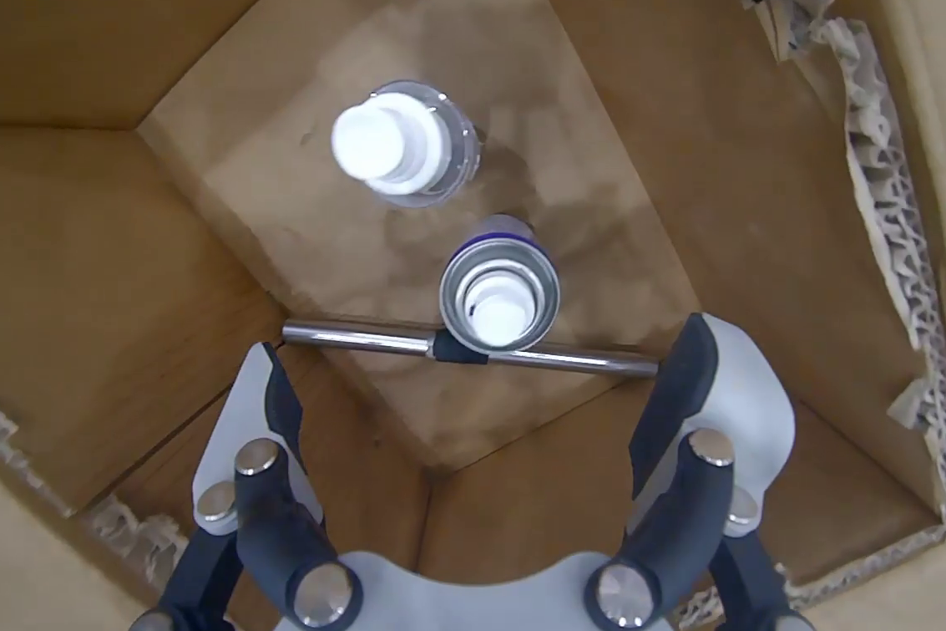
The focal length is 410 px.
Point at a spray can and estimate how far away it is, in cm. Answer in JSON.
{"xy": [499, 291], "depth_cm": 12.8}
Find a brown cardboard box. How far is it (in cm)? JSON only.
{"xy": [113, 321], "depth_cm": 15.8}
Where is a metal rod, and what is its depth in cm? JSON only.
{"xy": [328, 333], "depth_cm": 24.0}
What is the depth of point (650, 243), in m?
0.222
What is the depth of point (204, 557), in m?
0.074
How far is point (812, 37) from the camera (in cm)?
7.1
